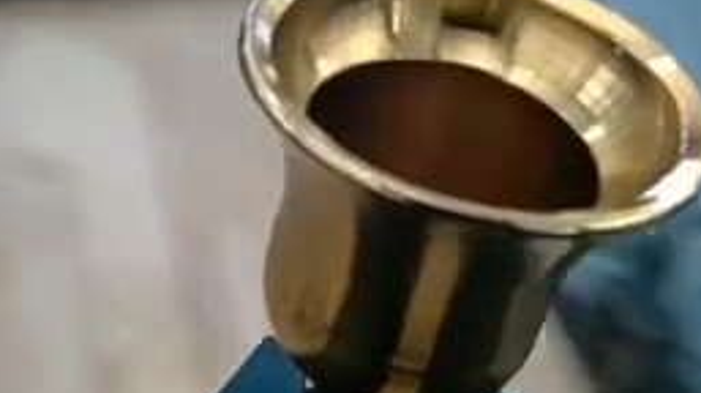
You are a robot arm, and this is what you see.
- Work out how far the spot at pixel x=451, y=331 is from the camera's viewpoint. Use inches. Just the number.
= 2.8
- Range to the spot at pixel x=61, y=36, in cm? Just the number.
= 62.9
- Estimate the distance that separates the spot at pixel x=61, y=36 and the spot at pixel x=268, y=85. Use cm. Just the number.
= 60.8
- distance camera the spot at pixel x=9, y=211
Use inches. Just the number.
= 19.0
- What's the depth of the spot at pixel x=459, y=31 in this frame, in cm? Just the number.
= 8.6
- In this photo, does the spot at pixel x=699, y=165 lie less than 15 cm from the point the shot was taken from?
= Yes.
